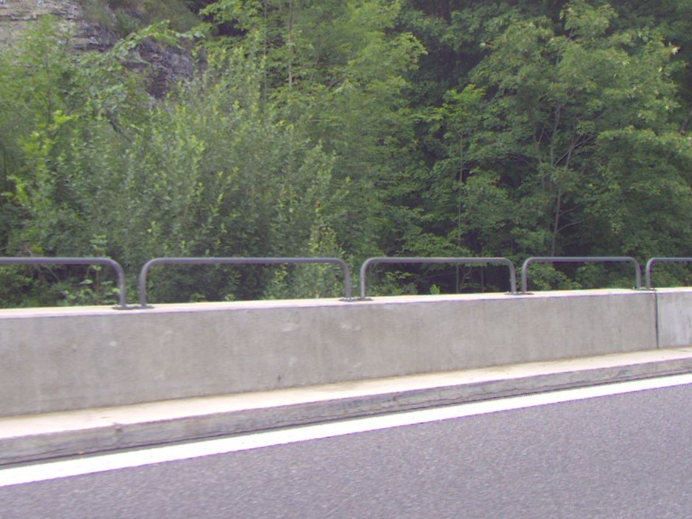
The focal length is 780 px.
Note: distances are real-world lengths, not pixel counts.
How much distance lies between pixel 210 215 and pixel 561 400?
5.31 metres

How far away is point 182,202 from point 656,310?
20.2ft

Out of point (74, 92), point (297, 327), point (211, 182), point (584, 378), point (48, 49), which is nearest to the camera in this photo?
point (297, 327)

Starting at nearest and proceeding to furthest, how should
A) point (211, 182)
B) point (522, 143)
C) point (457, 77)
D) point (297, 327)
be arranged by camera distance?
point (297, 327), point (211, 182), point (522, 143), point (457, 77)

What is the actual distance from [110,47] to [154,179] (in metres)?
3.60

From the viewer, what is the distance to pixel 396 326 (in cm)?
788

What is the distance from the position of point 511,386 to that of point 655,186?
15727 millimetres

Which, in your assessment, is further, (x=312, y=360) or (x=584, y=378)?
(x=584, y=378)

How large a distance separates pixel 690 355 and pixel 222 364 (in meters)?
6.04

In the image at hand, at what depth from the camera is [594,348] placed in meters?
9.76

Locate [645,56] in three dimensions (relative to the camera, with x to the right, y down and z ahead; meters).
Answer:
(7.98, -5.35, 22.91)

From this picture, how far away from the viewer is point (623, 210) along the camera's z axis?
25.9m

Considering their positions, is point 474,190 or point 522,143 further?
point 522,143

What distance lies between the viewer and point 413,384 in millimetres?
7137

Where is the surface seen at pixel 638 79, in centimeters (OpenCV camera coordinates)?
(750, -459, 2206)

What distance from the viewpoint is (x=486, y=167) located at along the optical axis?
25630 mm

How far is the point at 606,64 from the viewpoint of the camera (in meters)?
22.6

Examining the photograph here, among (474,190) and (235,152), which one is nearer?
(235,152)

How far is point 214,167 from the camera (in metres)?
10.1

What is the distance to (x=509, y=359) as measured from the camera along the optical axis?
8.67 meters

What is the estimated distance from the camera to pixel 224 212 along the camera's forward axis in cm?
1066

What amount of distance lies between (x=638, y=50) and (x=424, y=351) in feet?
56.6

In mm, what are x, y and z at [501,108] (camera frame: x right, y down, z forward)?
(4932, -4795, 26781)
